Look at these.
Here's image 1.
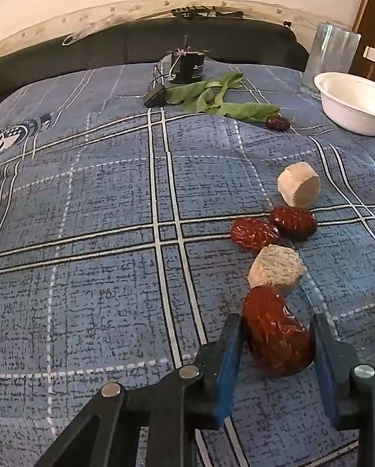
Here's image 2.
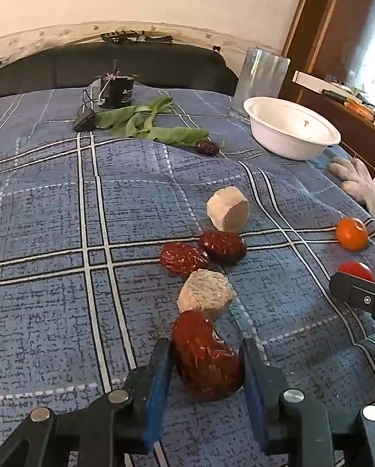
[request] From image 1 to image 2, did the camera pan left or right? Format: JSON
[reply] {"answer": "right"}
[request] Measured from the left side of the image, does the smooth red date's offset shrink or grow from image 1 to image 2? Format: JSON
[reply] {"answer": "shrink"}
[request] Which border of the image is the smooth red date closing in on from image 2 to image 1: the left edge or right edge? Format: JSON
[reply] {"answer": "right edge"}
